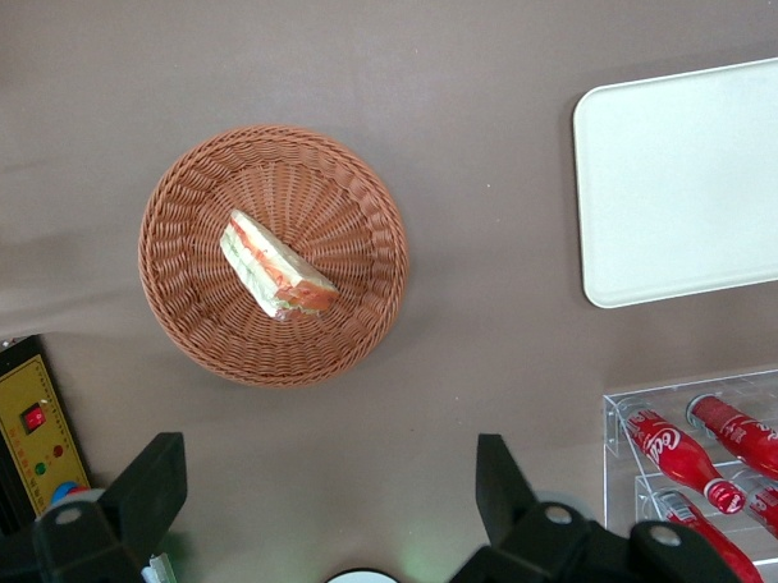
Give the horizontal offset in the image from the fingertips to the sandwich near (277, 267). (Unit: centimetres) 8.0cm to the left
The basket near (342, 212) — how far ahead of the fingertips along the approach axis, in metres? Around 0.430m
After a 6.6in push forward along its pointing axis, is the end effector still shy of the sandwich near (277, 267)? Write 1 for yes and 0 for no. 1
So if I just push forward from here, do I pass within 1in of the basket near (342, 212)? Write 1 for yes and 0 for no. 0
